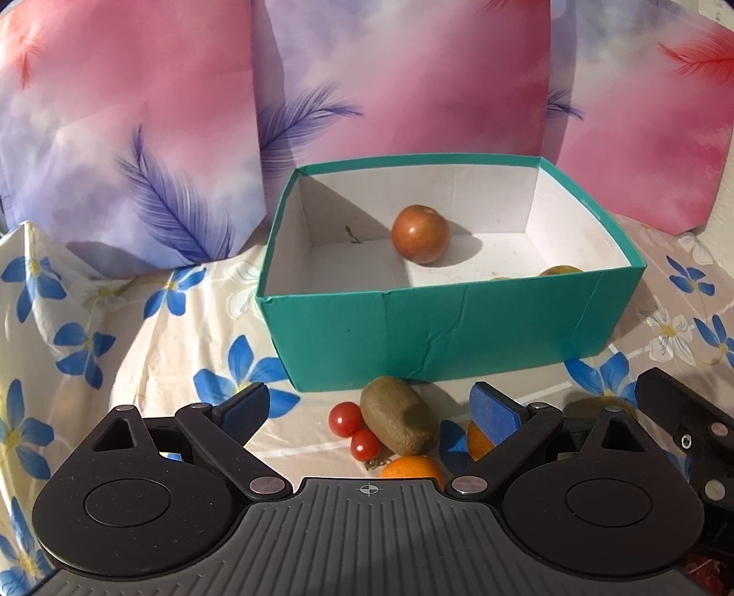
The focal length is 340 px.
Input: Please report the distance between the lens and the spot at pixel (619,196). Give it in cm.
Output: 42.9
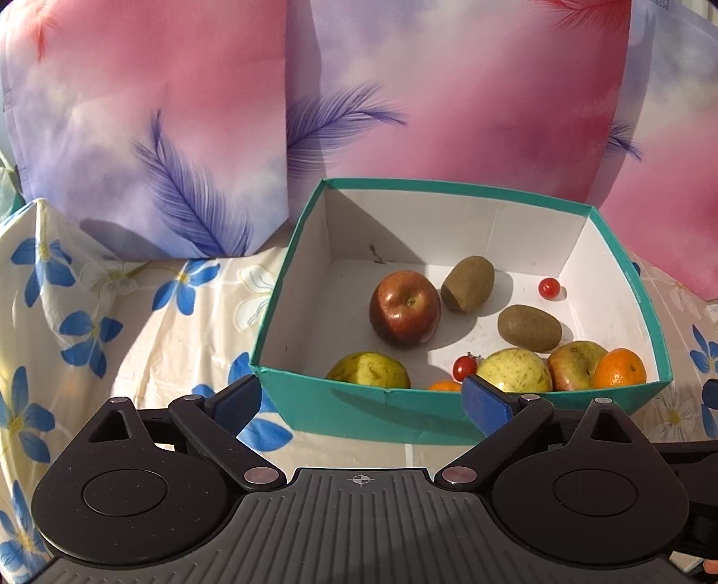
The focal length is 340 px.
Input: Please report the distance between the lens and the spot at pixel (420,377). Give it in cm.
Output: 28.6
